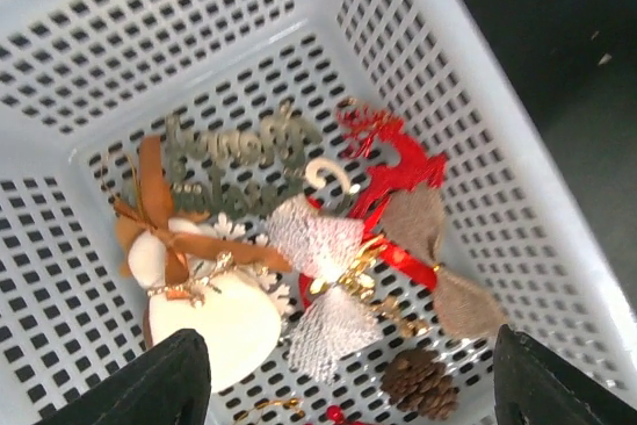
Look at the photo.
Query: From the camera's view, which of left or right makes the statement 'the white bauble lies to the ___ of the red reindeer' untrue?
Result: right
Query: For the shortest reach from an image edge to the basket at column 535, row 182, should the arm enter from the right or left edge?
Result: right
Query: Numbering them 1 and 2 from the right in this photo, which gets number 1, the white bauble or the pine cone?
Result: the pine cone
Query: Reading the image from its top edge downward, does the burlap bow come before the red reindeer?
Result: no
